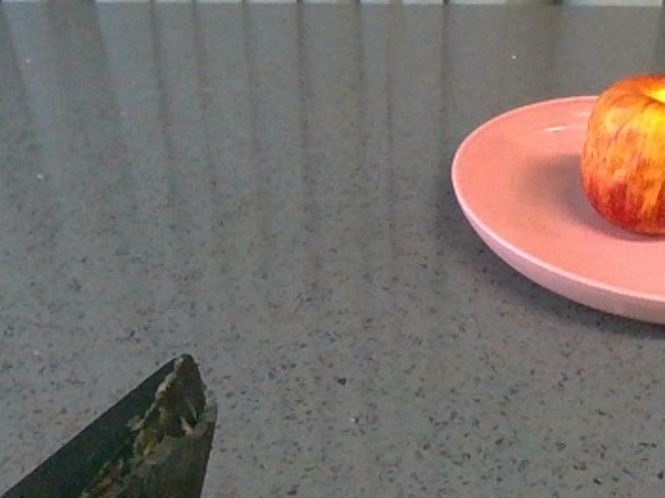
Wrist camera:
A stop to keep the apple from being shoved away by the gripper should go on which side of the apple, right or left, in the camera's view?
right
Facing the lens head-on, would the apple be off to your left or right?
left
